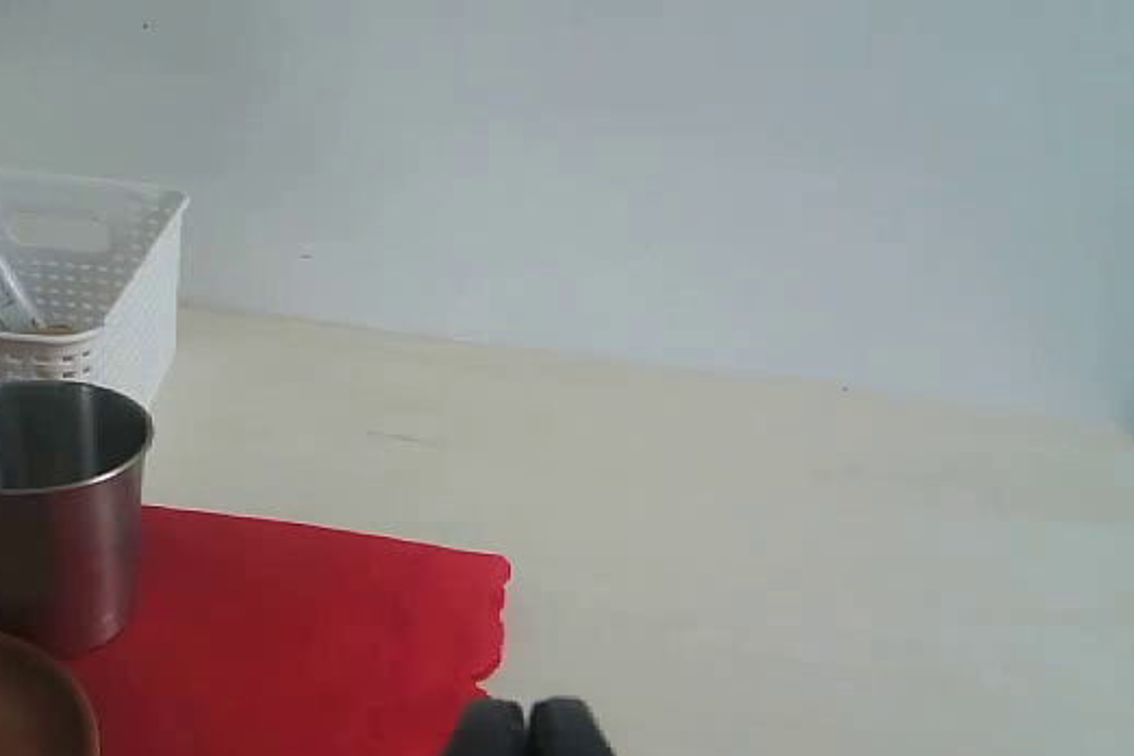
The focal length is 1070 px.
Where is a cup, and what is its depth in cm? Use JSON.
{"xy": [29, 461], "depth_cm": 40.9}
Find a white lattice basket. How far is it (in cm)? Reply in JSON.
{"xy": [92, 248], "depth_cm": 61.5}
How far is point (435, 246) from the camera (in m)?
0.668
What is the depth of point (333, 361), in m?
0.650
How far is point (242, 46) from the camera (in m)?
0.610
